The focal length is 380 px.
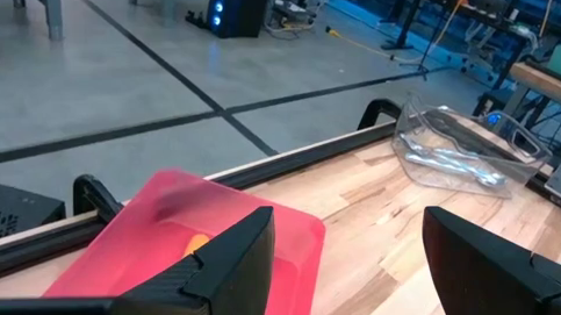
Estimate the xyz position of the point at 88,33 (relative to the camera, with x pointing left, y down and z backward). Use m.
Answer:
(1.356, -0.885, -2.793)

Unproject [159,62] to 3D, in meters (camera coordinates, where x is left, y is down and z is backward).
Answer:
(0.836, -0.665, -2.705)

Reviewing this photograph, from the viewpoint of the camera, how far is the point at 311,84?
119.89 inches

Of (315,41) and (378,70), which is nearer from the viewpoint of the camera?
(378,70)

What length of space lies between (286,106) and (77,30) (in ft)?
5.195

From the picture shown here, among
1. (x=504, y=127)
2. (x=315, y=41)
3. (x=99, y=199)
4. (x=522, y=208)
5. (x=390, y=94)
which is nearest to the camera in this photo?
(x=99, y=199)

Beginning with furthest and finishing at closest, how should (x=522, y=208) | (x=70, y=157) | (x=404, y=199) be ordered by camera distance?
(x=70, y=157), (x=522, y=208), (x=404, y=199)

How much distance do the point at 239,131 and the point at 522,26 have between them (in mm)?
2957

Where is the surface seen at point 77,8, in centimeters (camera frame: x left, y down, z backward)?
(160.0, -117.8, -311.2)

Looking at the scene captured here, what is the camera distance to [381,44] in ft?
14.728

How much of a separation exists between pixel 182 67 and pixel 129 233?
2.485m

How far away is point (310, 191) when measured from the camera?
1.794 feet

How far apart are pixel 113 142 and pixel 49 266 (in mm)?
1601

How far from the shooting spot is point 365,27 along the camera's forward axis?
4.853 metres

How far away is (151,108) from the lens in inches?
85.61

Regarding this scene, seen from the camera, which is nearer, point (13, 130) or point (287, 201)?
point (287, 201)

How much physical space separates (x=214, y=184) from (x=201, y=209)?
36 millimetres

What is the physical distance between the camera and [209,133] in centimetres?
211.4

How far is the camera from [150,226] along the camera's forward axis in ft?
1.328

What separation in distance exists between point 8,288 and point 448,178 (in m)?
0.637

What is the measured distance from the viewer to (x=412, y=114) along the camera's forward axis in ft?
2.489

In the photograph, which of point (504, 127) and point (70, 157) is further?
point (70, 157)

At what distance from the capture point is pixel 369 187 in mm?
595
